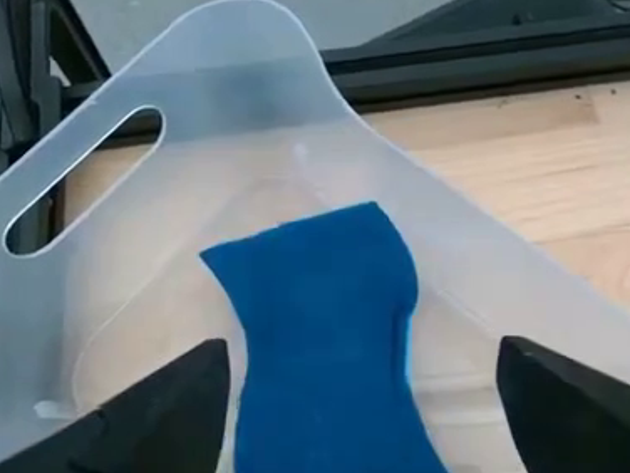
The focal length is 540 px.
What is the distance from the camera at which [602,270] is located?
201 mm

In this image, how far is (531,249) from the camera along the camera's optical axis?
0.204 m

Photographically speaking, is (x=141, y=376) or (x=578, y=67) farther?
(x=578, y=67)

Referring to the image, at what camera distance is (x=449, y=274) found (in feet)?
0.661

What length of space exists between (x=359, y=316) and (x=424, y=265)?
0.112 ft

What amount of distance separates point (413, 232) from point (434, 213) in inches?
0.46

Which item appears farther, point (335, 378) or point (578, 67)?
point (578, 67)

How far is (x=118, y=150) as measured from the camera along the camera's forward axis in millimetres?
228

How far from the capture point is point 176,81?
15.7 centimetres

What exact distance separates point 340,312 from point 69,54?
0.165m

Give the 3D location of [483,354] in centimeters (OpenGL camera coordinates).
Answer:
(5.9, -4.2, -19.0)

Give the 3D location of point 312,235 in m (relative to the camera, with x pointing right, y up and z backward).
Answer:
(-0.001, 0.000, -0.196)

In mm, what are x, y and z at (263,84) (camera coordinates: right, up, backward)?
(-16, 48, -174)

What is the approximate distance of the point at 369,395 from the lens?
0.179 metres

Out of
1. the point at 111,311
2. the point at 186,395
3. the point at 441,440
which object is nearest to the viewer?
the point at 186,395

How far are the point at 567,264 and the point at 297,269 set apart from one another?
0.330ft

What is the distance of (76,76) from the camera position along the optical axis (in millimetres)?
240

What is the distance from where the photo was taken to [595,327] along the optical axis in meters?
0.193

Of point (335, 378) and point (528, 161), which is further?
point (528, 161)

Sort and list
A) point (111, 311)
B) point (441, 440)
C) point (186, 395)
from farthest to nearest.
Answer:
point (111, 311) → point (441, 440) → point (186, 395)

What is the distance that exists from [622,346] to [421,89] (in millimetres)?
121

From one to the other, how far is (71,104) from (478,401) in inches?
7.46

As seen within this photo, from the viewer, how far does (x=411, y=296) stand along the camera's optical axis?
19.0 cm
